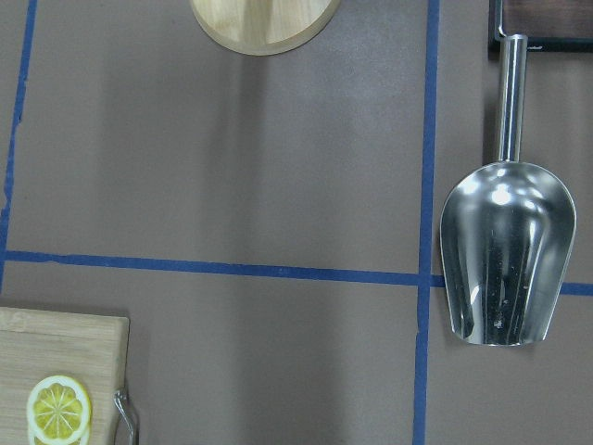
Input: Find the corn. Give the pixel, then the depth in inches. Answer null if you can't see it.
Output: null
